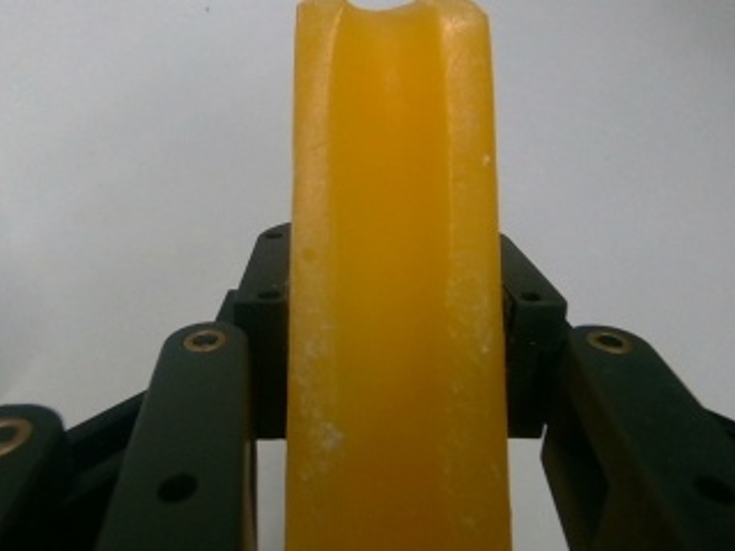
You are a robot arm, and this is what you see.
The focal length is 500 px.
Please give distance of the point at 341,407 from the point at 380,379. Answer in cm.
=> 0.6 cm.
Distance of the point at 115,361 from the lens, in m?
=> 0.195 m.
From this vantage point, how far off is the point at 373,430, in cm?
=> 6.4 cm.
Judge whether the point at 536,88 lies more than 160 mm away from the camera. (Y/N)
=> Y.
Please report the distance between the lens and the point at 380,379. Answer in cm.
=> 6.5 cm.
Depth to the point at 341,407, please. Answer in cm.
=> 6.4 cm.
